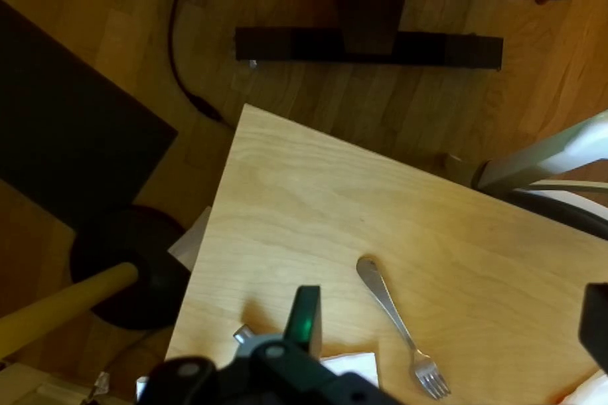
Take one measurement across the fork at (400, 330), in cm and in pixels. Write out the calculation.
Actual size: about 20.5 cm
Endpoints: (358, 259), (441, 398)
Size in the image = sqrt((441 - 358)^2 + (398 - 259)^2) = 162 px
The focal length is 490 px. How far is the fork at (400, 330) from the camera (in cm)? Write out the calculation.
Distance = focal length * actual size / size in the image = 490 * 20.5 / 162 = 62.0 cm
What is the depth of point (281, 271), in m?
0.58
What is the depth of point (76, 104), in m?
1.22
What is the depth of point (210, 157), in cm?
124.9
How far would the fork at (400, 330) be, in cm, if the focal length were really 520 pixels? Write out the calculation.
Distance = focal length * actual size / size in the image = 520 * 20.5 / 162 = 65.8 cm
